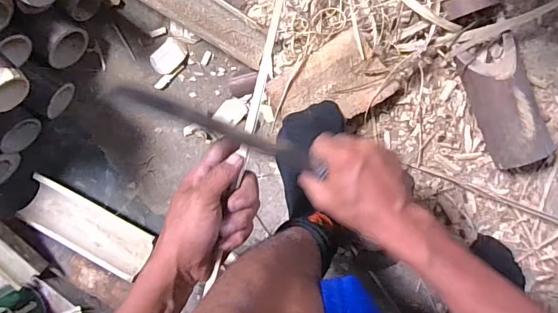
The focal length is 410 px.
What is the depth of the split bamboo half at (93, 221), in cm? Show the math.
Endpoints: (32, 198), (146, 262)
Physical size ≈ 22.2 cm
Size in pixels = √((146 − 32)² + (262 − 198)²) = 131 px
Depth = focal length × physical size ÷ size in pixels = 410 × 22.2 ÷ 131 = 69.5 cm
